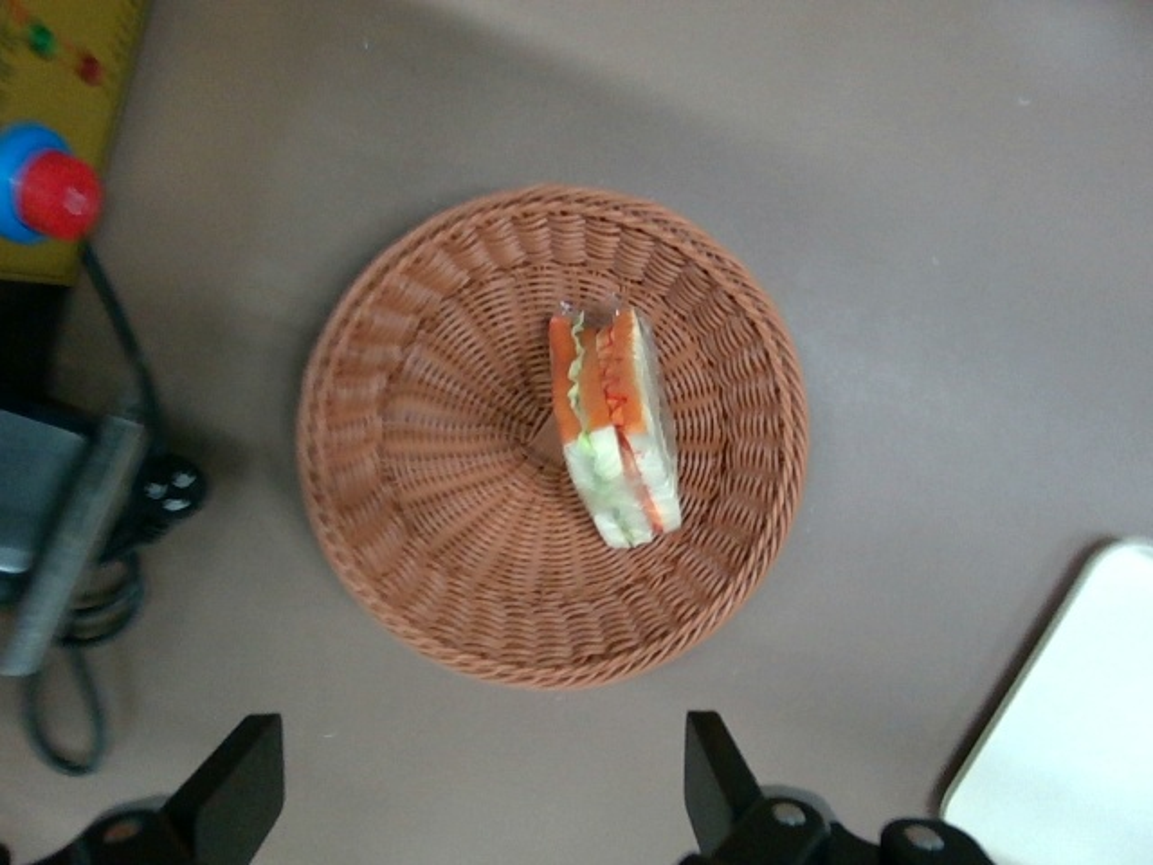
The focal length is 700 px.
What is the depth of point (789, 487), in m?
0.42
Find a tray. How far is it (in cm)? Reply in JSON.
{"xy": [1081, 757], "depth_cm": 52.8}
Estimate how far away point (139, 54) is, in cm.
39.3
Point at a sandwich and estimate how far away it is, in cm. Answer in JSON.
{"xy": [611, 427], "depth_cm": 32.3}
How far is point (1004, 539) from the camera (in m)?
0.50
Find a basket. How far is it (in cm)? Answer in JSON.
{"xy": [377, 489], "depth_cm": 43.0}
